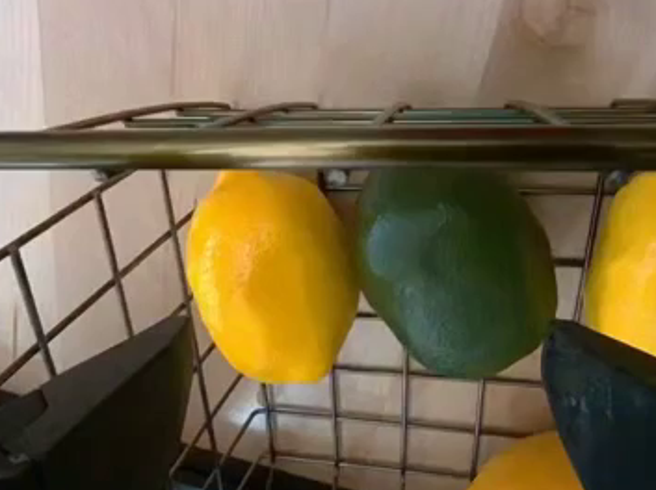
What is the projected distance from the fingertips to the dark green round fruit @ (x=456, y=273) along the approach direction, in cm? 4 centimeters
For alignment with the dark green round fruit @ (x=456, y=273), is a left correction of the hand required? nope
